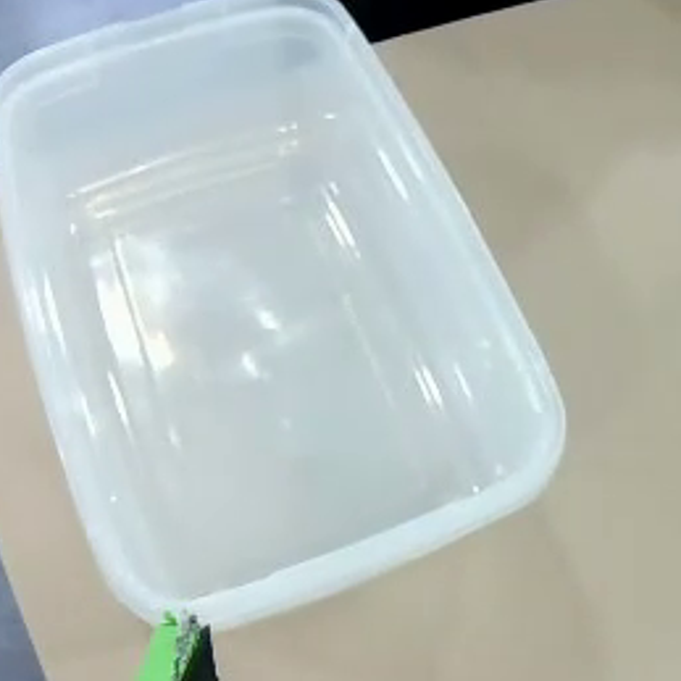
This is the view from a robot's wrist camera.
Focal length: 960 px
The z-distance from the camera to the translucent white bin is 51.7 cm.
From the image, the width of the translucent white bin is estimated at 21.3 cm.
